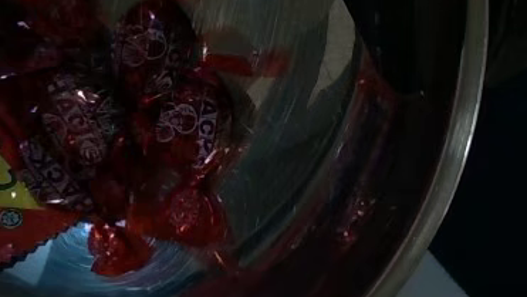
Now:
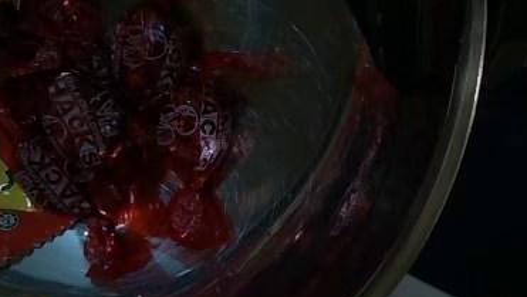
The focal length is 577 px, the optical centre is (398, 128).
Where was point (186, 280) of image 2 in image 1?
moved
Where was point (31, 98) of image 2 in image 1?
moved
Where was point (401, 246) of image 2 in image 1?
on the gripper
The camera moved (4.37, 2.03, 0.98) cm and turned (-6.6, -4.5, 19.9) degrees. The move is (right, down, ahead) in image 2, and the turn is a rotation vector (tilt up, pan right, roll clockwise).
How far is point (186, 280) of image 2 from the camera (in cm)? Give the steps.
In image 1: it moved, so can't triangulate
Depth by eye ~ 14.4 cm
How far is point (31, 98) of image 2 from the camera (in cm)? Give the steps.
In image 1: it moved, so can't triangulate
Depth by eye ~ 14.2 cm
